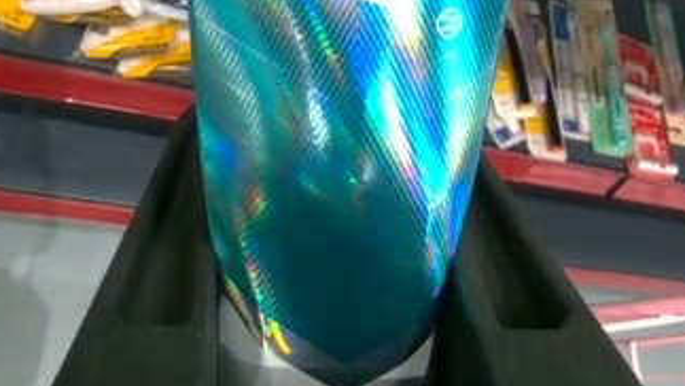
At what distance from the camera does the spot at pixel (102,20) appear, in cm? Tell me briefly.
The z-distance from the camera to the spot at pixel (102,20) is 67.2 centimeters.
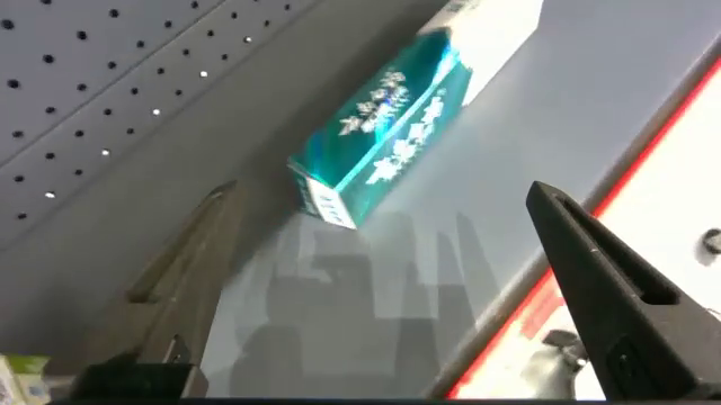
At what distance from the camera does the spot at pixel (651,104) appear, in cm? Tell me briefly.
The z-distance from the camera to the spot at pixel (651,104) is 24.3 centimeters.
